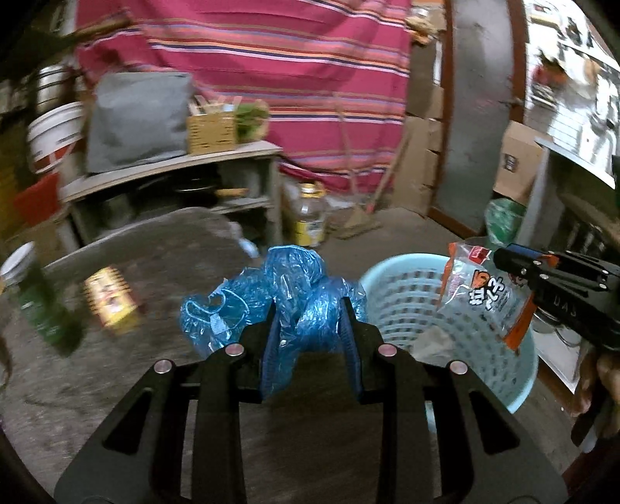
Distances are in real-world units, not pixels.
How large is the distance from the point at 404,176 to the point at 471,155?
20.77 inches

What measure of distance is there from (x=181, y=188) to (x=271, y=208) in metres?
0.33

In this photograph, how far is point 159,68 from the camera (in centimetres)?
64.0

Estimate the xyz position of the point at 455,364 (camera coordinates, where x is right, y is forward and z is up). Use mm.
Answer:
(49, 63, -40)

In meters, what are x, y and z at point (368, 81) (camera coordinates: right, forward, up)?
(0.344, 1.131, 0.970)

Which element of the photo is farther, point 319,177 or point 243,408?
point 319,177

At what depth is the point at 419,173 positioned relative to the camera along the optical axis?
1.52 meters

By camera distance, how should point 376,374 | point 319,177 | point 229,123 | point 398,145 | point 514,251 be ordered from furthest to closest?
point 398,145 > point 319,177 > point 229,123 > point 514,251 > point 376,374

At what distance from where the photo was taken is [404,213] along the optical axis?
1.63m

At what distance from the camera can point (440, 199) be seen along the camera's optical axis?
4.794ft

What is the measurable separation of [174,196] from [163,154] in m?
0.17

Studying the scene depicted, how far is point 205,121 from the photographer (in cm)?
61.9

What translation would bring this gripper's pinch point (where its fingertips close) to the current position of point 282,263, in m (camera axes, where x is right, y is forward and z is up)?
(-0.015, 0.003, 0.025)

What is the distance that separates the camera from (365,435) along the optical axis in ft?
0.43

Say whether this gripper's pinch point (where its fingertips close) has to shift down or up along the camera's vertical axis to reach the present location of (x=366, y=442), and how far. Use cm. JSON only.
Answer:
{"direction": "down", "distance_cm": 10.6}

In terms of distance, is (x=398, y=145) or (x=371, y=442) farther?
(x=398, y=145)

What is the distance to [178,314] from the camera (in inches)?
8.77

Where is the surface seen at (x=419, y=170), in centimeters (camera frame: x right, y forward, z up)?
(77.1, 150.7, 53.5)

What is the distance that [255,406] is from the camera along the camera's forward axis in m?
0.15

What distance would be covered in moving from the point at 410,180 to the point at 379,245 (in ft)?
2.11

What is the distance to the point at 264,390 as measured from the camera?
0.214 ft

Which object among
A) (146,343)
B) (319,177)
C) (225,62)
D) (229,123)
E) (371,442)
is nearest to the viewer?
(371,442)

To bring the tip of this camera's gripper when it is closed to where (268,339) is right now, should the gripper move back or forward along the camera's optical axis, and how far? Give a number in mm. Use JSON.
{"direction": "back", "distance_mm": 48}

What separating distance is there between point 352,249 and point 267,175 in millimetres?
632

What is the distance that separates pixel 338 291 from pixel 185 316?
0.284ft

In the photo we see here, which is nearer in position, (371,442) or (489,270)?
(371,442)

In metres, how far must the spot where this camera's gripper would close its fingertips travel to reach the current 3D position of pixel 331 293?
0.02
